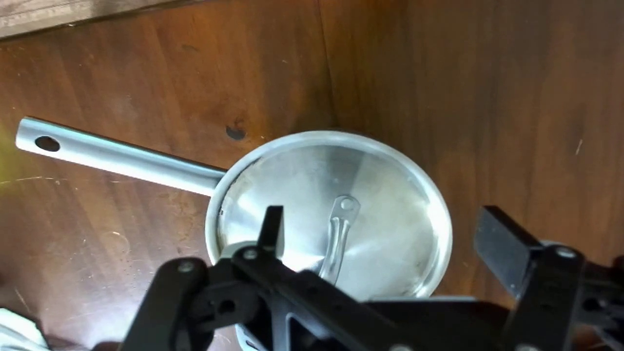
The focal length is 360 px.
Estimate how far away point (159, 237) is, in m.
0.389
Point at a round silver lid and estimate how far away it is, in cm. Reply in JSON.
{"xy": [356, 194], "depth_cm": 26.1}
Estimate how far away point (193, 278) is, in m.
0.101
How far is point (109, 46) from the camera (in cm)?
32.0
